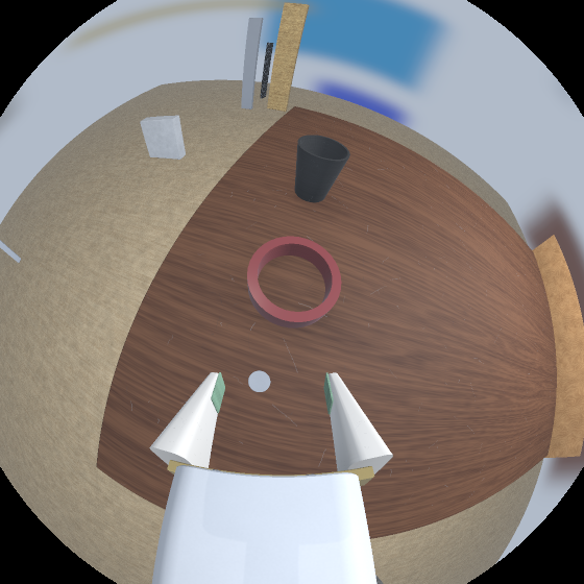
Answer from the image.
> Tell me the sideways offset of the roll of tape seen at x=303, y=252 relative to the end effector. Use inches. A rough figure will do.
1 to the right
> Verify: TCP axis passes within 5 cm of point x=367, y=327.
No.
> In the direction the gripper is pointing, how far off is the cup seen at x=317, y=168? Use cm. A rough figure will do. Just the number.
17
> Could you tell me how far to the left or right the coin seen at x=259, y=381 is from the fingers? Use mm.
18 to the left
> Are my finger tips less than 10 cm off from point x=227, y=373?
Yes.
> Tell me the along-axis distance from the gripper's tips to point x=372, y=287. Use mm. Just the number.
135
